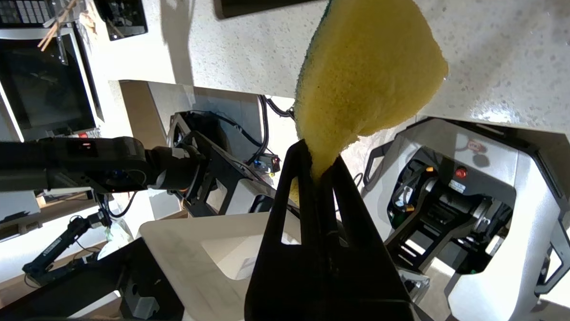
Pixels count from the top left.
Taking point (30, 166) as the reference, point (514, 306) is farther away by 39.4 cm.
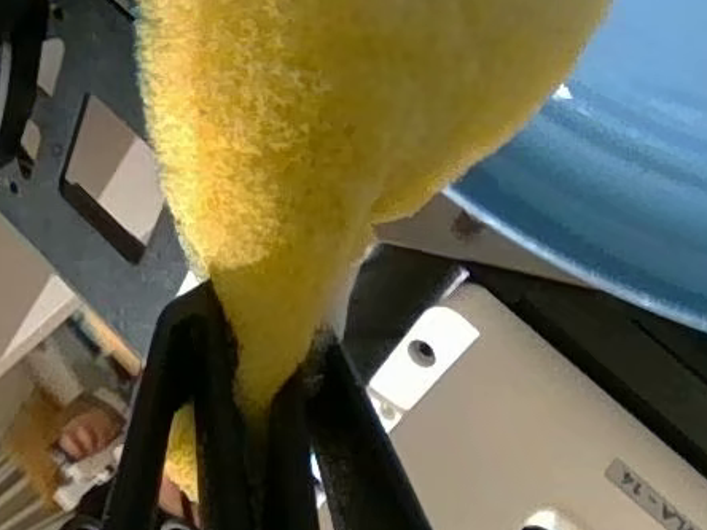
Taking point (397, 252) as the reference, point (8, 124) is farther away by 6.1 cm.
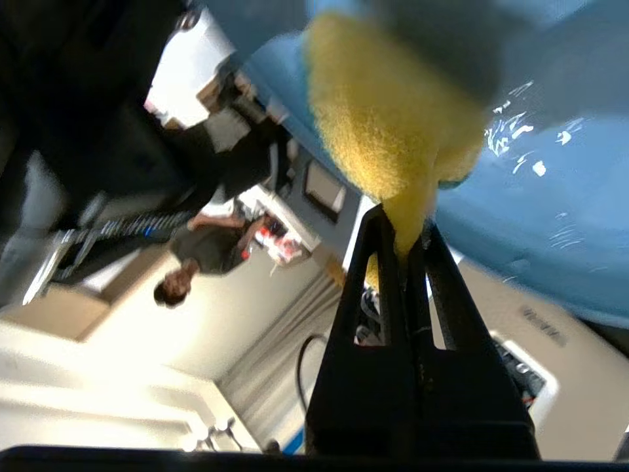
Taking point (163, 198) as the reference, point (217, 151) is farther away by 22.7 cm.
